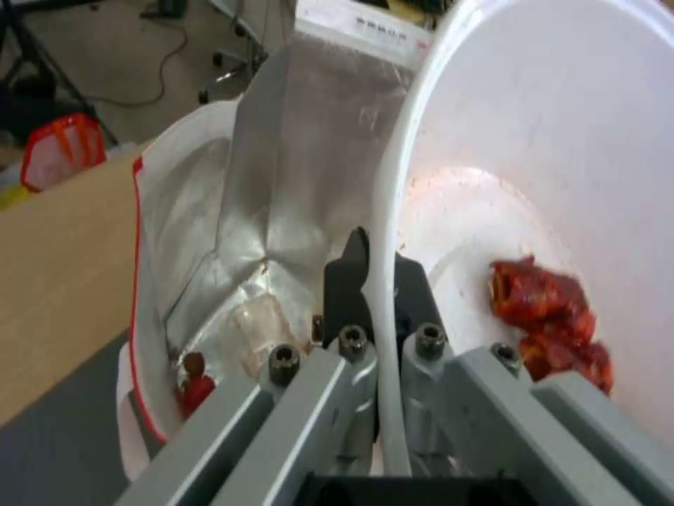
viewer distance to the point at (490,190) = 0.214 meters
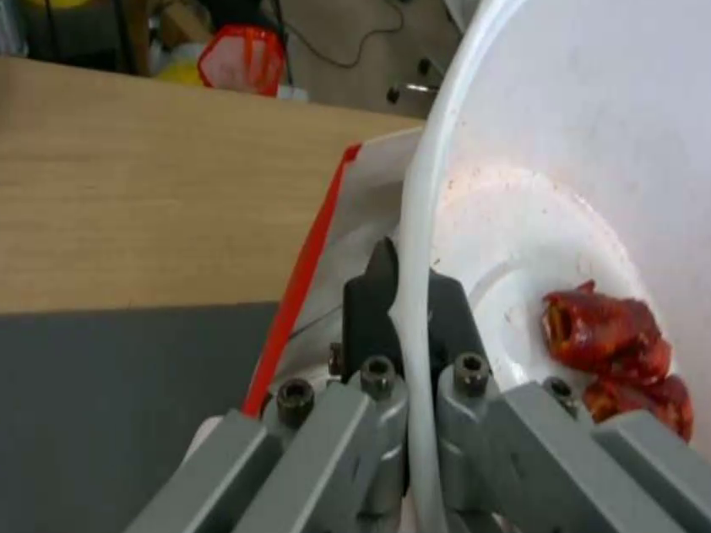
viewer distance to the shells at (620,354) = 0.186 meters
